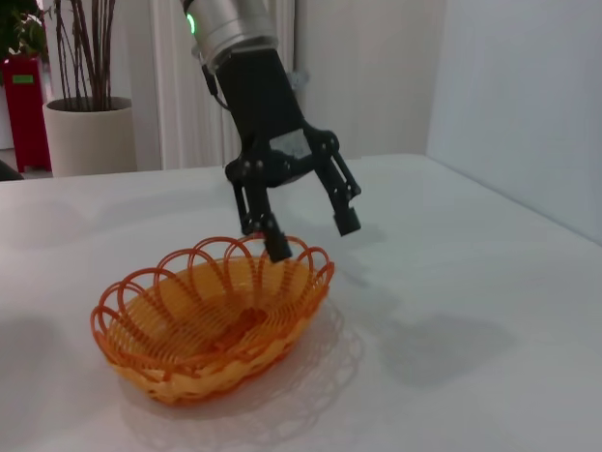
pixel [170, 85] depth from viewpoint: 64.6 inches
farther from camera (pixel [77, 352] vs pixel [117, 248]): pixel [117, 248]
true distance pixel [437, 150] to pixel [286, 377]: 21.7 inches
depth of pixel [437, 150]: 32.7 inches
pixel [357, 60] distance from lens: 52.0 inches
pixel [286, 377] range from camera: 14.1 inches
pixel [561, 45] depth value: 23.3 inches
distance from pixel [117, 248] to pixel [561, 45]: 18.7 inches
